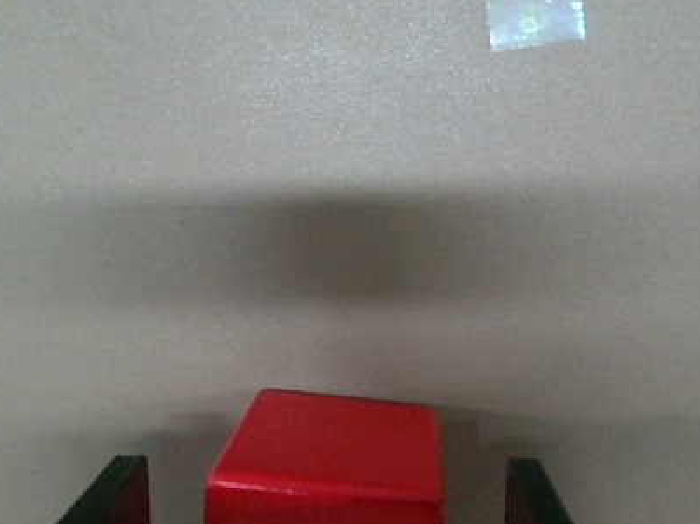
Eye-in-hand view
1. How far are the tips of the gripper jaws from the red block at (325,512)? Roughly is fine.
roughly 3 cm
